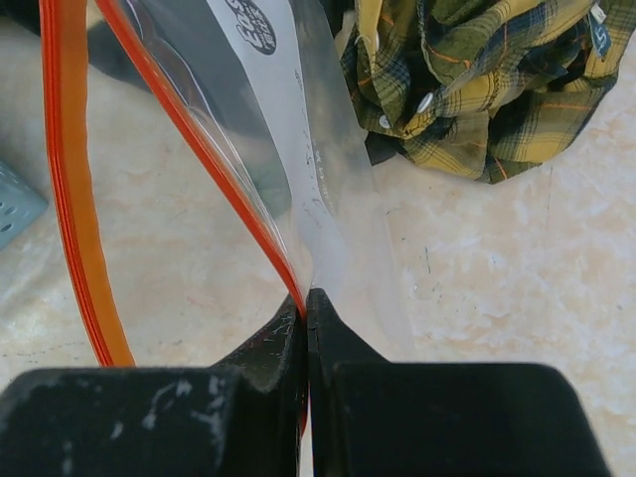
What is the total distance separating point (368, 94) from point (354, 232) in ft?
0.374

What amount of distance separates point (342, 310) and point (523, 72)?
23.0cm

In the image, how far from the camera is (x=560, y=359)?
0.361 m

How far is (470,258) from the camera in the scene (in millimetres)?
364

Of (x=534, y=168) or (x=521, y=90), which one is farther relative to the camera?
(x=534, y=168)

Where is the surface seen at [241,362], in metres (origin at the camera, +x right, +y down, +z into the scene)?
(-0.015, 0.024, 0.079)

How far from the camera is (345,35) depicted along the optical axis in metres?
0.275

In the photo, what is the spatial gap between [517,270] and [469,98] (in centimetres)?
18.3

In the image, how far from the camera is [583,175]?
0.394 meters

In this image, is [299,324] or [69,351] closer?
[299,324]

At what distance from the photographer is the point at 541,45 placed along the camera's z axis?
0.841 ft

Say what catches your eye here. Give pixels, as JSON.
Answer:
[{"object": "zip-top bag", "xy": [268, 119]}]

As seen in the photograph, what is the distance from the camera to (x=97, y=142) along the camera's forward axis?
333 millimetres

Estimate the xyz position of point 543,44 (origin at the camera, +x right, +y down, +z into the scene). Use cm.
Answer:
(15.0, -13.2, 25.6)

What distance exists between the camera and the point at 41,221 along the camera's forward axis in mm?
318

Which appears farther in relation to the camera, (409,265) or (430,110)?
(409,265)

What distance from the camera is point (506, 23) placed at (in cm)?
22.2

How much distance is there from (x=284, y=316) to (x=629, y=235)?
0.432 m
